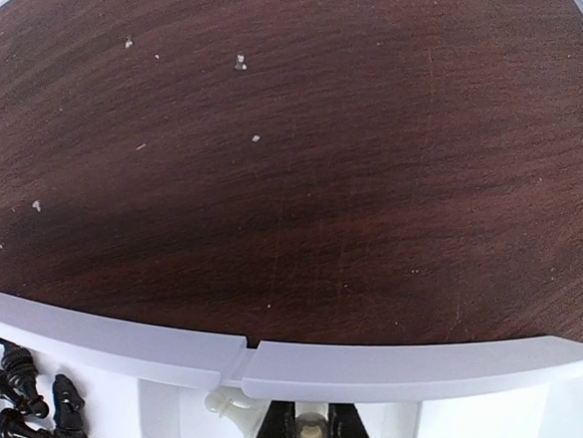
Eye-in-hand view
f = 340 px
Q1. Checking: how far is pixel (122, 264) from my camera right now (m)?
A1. 0.12

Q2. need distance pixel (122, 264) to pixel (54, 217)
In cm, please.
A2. 4

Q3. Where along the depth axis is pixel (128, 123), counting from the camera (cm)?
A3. 13

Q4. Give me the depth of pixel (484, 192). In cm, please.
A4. 12

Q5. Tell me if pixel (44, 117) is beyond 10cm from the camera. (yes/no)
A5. yes

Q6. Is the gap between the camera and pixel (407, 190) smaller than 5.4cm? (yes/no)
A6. no

